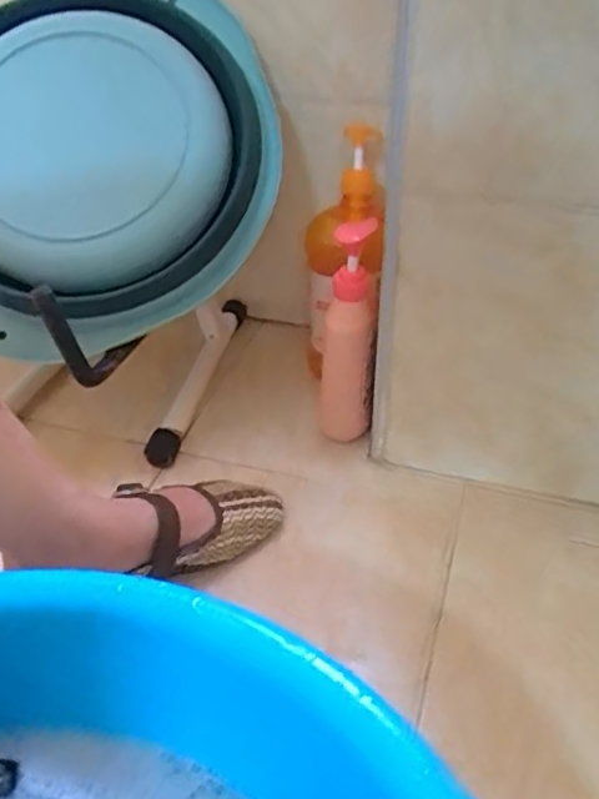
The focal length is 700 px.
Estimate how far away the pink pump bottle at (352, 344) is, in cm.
70.7
